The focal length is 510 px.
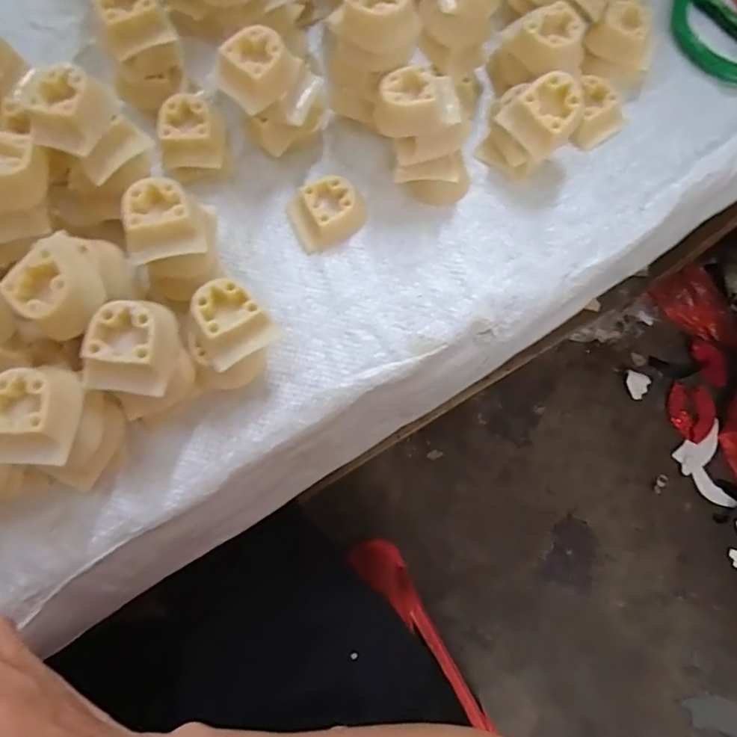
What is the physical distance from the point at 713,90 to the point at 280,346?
33.6cm

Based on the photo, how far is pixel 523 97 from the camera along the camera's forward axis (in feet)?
0.968

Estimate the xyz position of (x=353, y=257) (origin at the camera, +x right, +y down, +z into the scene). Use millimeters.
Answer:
(-9, -68, 315)

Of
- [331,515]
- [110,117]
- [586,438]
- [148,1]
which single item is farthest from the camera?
[586,438]

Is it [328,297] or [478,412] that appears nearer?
[328,297]

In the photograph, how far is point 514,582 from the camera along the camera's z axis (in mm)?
933

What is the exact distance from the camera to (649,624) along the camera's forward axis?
91.8 centimetres

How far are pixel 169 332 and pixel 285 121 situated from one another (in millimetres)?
151

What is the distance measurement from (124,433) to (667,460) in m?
1.006

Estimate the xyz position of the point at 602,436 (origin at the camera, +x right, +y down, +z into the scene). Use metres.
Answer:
(0.455, 0.133, 0.996)

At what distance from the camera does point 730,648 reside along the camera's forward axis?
2.942 feet

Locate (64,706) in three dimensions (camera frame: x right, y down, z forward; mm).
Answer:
(-119, 132, 200)

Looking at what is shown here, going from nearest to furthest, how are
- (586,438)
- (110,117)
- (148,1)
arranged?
(110,117)
(148,1)
(586,438)

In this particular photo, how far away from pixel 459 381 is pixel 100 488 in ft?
0.716

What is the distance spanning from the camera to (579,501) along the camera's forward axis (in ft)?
3.160

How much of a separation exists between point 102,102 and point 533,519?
0.927 metres

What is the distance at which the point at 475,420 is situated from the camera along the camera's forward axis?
1005 mm

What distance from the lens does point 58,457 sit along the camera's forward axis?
0.749 feet

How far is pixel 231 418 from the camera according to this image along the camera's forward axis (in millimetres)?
286

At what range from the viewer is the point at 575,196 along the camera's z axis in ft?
1.066

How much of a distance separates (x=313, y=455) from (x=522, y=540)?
756mm

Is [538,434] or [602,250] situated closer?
[602,250]
